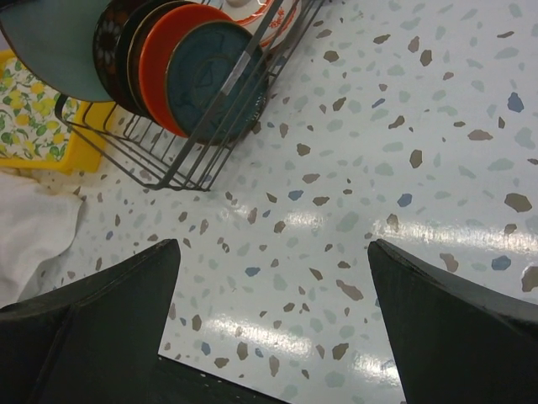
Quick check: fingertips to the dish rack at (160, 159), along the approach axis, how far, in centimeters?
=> 27.3 cm
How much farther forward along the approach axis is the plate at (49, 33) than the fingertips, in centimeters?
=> 28.2 cm
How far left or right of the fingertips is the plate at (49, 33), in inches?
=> left 9.5 in
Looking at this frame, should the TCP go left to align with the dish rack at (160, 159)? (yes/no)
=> yes
